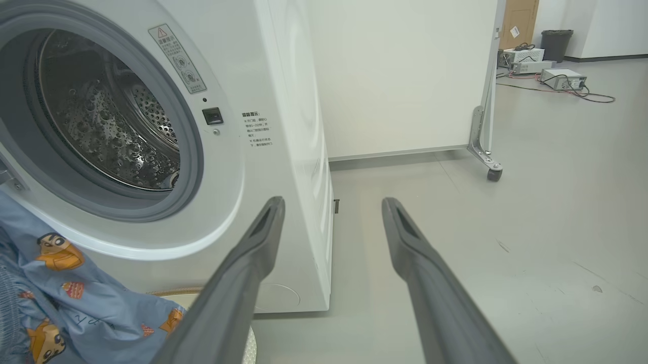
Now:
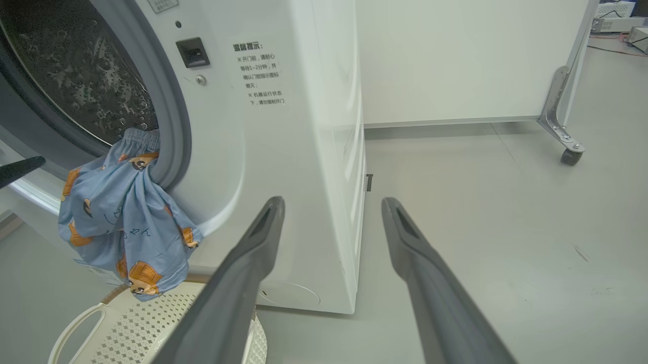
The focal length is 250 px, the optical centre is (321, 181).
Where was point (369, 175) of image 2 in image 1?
[336, 200]
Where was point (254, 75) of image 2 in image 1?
[254, 129]
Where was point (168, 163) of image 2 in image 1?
[181, 190]
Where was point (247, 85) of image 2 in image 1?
[249, 135]
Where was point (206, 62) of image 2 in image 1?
[221, 121]
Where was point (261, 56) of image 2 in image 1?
[258, 119]
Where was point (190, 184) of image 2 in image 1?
[196, 208]
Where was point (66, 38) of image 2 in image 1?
[77, 95]
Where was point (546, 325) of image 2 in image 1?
[480, 303]
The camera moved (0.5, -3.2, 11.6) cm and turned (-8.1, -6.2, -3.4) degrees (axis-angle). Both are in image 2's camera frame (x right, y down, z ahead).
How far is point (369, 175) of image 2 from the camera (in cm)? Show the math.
Same point in image 1: (336, 200)
Lens distortion: small
Corrected for the turn = (336, 200) rotated by (8.1, 6.2, 3.4) degrees = (363, 166)
Shift in y = 166 - 175 = -9 px, too small to triangulate
Estimated depth: about 75.2 cm
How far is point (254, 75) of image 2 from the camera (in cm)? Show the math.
Same point in image 1: (254, 129)
Lens distortion: small
Corrected for the turn = (254, 129) rotated by (8.1, 6.2, 3.4) degrees = (284, 89)
Shift in x = 284 - 254 = 30 px
Pixels from centre = 284 - 321 = -37 px
Depth = (focal length * move right - pixels from centre * move ahead) / shift = (250 * 0.5 - (-37) * 11.6) / 30 = (125 - (-429.2)) / 30 = 554.2 / 30 = 18.5 cm
